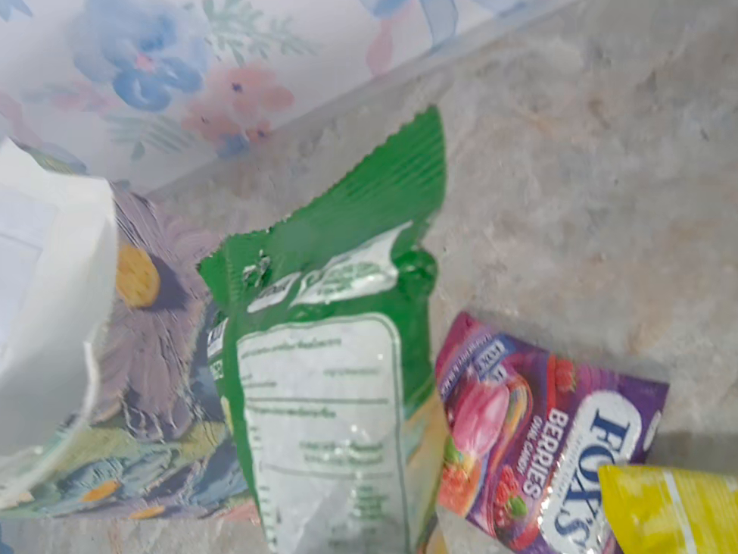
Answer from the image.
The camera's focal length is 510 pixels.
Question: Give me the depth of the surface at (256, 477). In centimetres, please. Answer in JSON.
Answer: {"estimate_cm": 7.8}

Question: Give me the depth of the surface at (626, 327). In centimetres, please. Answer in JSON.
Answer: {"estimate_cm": 35.6}

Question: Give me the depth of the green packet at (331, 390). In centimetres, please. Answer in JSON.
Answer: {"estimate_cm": 7.1}

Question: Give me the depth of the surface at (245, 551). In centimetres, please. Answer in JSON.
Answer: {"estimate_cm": 44.5}

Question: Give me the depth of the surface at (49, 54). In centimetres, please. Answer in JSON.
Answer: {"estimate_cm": 52.6}

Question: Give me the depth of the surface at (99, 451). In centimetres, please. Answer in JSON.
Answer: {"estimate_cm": 24.0}

